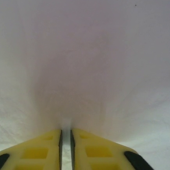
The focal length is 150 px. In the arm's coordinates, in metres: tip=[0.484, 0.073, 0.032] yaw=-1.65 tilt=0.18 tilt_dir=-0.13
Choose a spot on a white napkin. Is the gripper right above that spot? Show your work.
White napkin: at (62, 60)
Spot straight below the gripper: (66, 136)
Offset right in the picture ≈ -0.001 m
Offset up in the picture ≈ 0.047 m
Picture right, in the arm's axes = (cos(yaw), sin(yaw)) = (cos(-1.65), sin(-1.65)) = (-0.079, -0.997)
Picture up, in the arm's axes = (-sin(yaw), cos(yaw)) = (0.997, -0.079)
Move = offset right * picture right + offset up * picture up = -0.001 * (-0.079, -0.997) + 0.047 * (0.997, -0.079) = (0.047, -0.003) m
New position = tip + move = (0.484, 0.073) + (0.047, -0.003) = (0.531, 0.070) m
Length of the move = sqrt(0.047^2 + (-0.003)^2) = 0.047 m
Lined up (within 0.02 m)? 0.047 >= 0.02, so no
